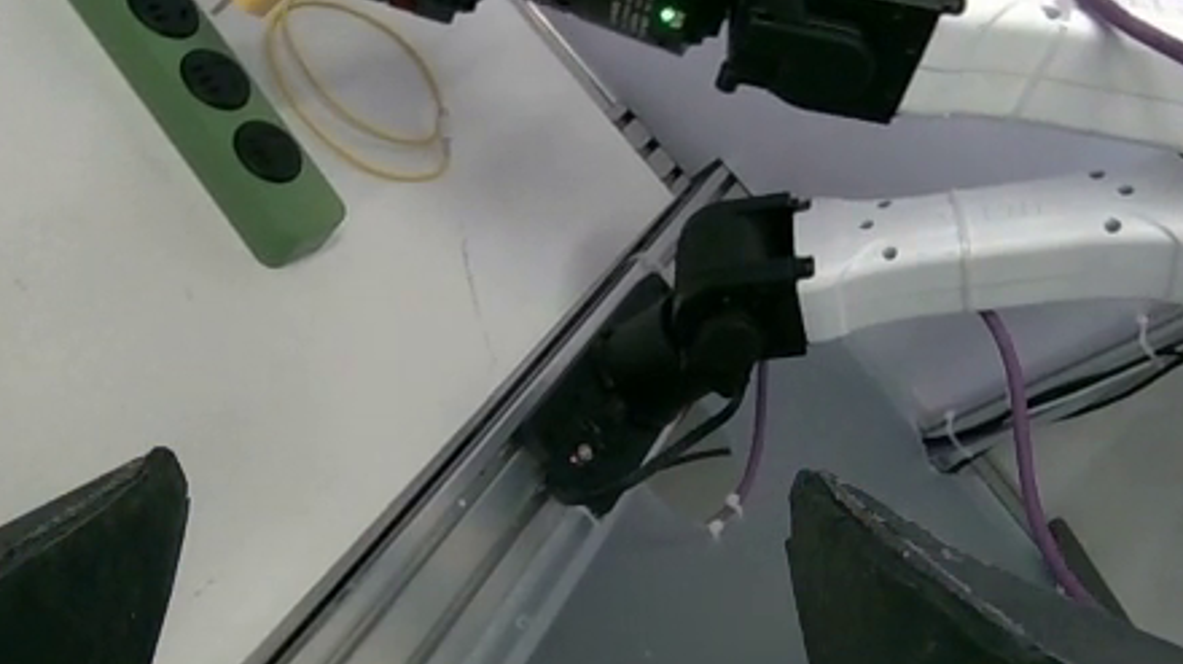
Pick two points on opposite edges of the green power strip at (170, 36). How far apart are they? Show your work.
Real span ≈ 4.9 cm
Edge pixels: (123, 71), (201, 14)
Span in the image = √((201 − 123)² + (71 − 14)²) = 97 px
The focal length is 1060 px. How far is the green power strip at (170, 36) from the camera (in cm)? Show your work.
Depth = focal length × real span / span in the image = 1060 × 4.9 / 97 = 53.5 cm
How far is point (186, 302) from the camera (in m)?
0.493
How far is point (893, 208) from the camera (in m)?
0.518
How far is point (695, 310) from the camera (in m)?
0.544
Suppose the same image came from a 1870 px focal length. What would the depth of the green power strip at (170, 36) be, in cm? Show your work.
Depth = focal length × real span / span in the image = 1870 × 4.9 / 97 = 94.5 cm
